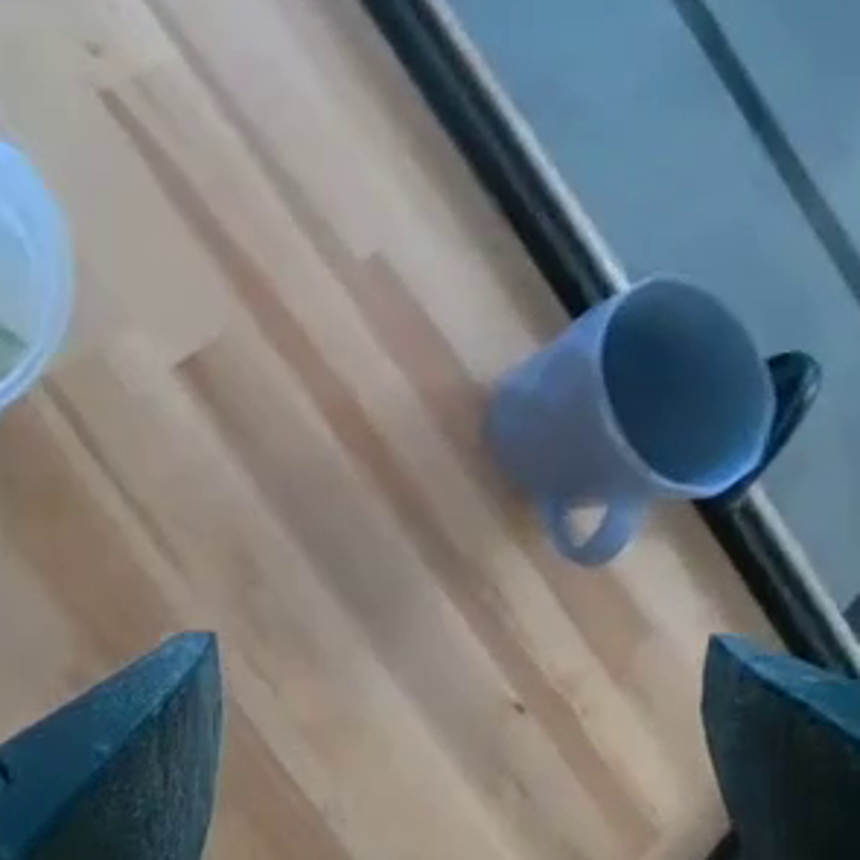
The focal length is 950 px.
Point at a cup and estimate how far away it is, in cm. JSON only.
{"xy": [677, 427], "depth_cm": 41.0}
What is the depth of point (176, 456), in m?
0.385
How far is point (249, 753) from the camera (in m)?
0.380
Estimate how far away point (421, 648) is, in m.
0.416
